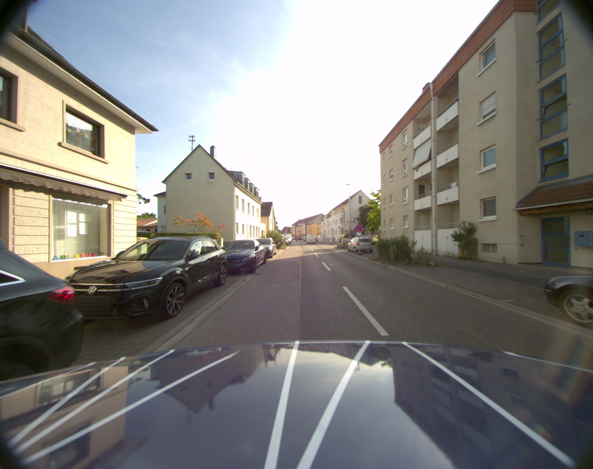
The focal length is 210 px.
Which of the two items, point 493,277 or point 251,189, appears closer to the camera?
point 493,277

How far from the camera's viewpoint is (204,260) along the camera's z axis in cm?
551

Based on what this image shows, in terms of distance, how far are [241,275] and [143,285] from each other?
18.2 ft

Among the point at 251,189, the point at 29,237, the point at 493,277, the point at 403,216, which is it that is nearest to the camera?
the point at 29,237

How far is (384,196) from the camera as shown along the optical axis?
25.6m

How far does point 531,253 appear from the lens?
32.2ft

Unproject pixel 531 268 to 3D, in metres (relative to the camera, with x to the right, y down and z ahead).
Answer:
(10.97, 1.48, 9.77)

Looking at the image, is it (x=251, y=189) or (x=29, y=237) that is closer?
(x=29, y=237)

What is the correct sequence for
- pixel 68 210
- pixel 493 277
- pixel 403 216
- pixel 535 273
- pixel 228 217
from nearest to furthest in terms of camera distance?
1. pixel 68 210
2. pixel 493 277
3. pixel 535 273
4. pixel 403 216
5. pixel 228 217

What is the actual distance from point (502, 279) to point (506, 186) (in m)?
5.28

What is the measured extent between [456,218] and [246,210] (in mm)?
23572

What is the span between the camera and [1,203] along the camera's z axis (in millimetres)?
5617

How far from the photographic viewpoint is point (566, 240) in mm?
8838

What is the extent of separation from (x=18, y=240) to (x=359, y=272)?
11.7m

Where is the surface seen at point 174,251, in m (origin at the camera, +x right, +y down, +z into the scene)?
(-2.92, 0.34, 4.93)

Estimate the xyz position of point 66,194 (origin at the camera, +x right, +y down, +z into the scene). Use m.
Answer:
(-7.63, -1.38, 6.89)

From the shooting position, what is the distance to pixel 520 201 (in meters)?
9.85

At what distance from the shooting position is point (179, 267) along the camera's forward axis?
14.4 feet

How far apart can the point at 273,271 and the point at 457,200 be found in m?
12.7

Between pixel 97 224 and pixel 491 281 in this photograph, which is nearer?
pixel 491 281

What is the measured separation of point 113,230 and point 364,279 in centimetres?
1068

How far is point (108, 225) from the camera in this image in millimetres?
8636

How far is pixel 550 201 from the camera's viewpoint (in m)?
8.86
